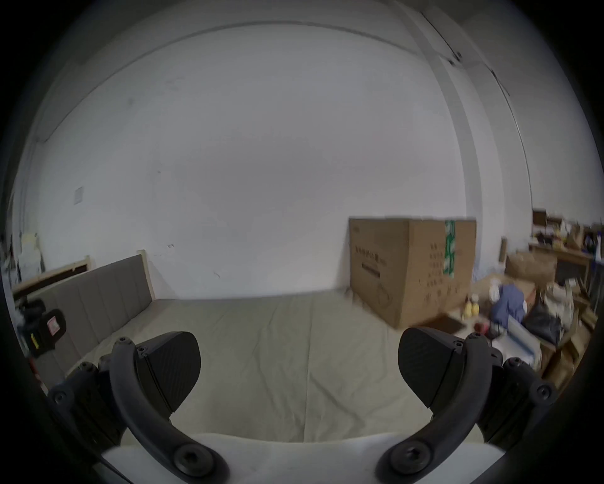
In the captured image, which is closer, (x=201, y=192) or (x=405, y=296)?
(x=405, y=296)

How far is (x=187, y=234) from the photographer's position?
104.8cm

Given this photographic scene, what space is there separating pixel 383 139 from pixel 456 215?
1.065 m

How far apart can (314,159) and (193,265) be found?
1085 mm

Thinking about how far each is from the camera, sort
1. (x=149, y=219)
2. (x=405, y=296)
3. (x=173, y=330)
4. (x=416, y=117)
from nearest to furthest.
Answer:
(x=405, y=296) < (x=173, y=330) < (x=149, y=219) < (x=416, y=117)

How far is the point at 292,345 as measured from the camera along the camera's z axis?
64.1 centimetres

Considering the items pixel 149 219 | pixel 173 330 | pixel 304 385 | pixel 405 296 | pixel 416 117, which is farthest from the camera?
pixel 416 117

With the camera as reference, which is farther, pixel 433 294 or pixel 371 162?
pixel 371 162

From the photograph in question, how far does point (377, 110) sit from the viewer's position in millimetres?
1102

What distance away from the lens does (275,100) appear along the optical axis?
1.012m

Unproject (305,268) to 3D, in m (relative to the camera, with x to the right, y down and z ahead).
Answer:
(0.021, 0.177, 1.191)

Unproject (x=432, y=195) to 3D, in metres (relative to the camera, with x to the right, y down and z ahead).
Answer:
(1.132, -0.411, 1.259)

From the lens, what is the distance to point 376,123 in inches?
43.97

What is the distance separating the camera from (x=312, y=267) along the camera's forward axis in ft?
3.932

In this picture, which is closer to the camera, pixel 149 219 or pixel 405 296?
pixel 405 296

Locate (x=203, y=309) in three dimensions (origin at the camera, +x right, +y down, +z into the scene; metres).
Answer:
(-0.602, 0.409, 0.939)

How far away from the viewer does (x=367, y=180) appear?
1.170 metres

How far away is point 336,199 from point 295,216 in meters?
0.297

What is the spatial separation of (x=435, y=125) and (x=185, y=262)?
247.8 cm

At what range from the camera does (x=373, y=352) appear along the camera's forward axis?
0.557m

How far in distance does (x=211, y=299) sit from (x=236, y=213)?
61.1 cm

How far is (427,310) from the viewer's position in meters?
0.660

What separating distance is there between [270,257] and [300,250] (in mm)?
207
